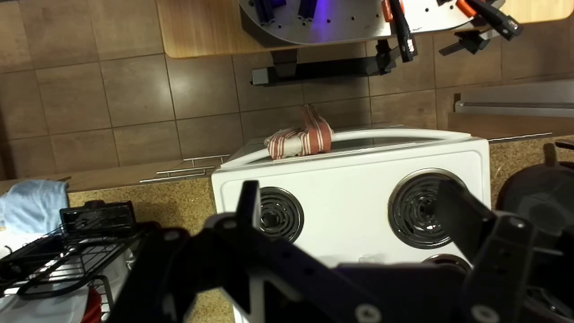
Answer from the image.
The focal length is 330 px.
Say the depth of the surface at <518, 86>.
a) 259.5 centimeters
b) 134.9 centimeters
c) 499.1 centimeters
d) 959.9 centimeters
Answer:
b) 134.9 centimeters
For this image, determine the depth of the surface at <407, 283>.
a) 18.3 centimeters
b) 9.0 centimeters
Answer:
b) 9.0 centimeters
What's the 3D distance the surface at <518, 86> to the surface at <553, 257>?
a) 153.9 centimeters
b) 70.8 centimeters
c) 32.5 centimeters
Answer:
a) 153.9 centimeters
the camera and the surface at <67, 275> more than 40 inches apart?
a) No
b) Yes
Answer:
a) No
